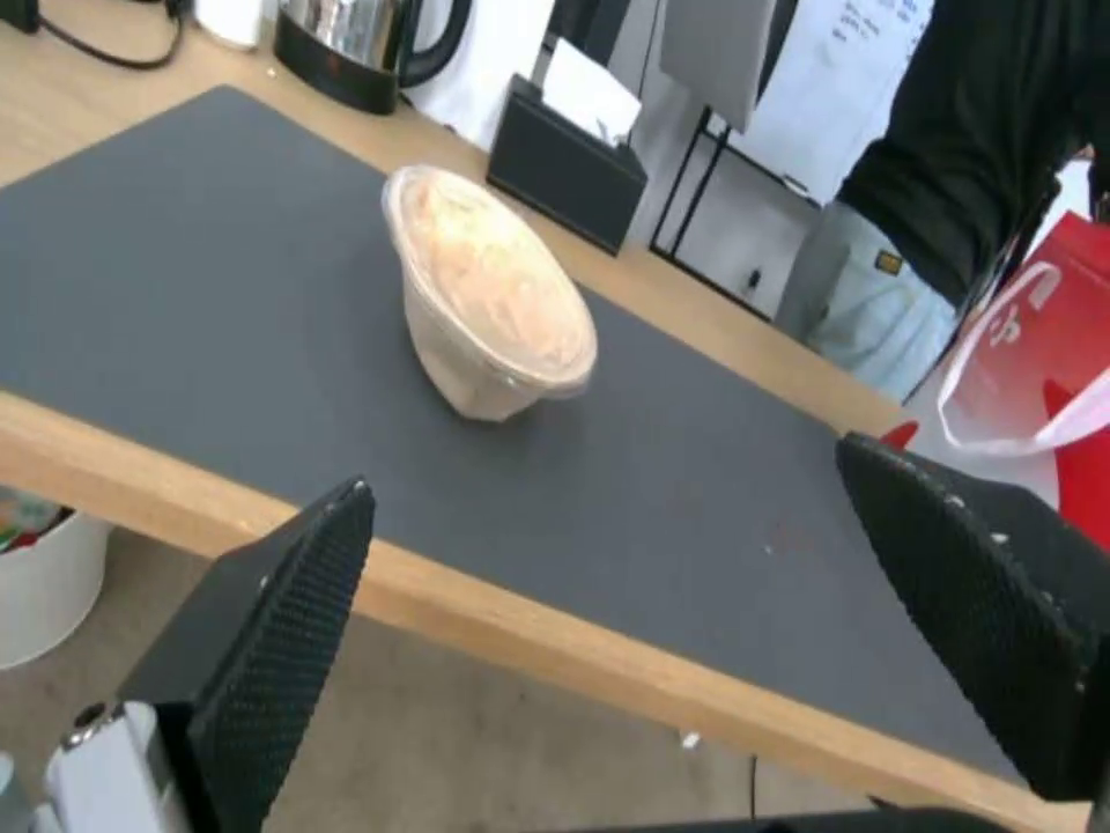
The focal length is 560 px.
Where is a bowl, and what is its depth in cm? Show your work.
Location: (493, 296)
Edges: (437, 167), (531, 405)
Span in the image = sqrt((531 - 437)^2 + (405 - 167)^2) = 256 px
Actual span ≈ 19.2 cm
Depth = focal length * actual span / span in the image = 560 * 19.2 / 256 = 42.0 cm
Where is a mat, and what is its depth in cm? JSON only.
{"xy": [172, 265], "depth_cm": 34.2}
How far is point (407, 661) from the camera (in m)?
1.051
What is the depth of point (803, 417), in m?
0.720
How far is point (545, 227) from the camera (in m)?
0.735
